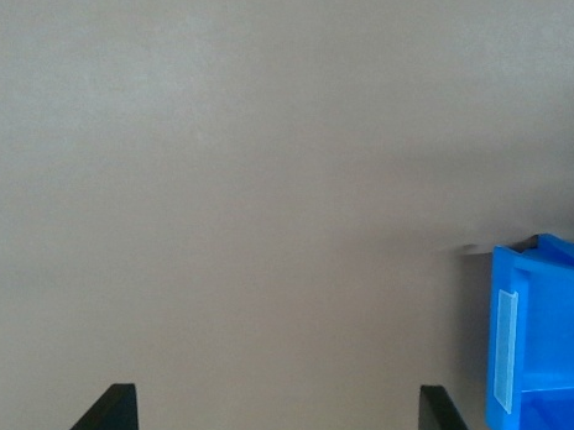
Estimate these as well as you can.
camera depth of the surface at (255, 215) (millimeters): 589
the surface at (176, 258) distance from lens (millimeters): 605
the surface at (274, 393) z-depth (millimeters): 638
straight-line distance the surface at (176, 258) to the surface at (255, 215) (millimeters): 115
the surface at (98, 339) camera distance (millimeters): 632
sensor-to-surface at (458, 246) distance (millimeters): 586
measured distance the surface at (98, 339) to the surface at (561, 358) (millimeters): 613
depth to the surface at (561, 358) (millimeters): 611
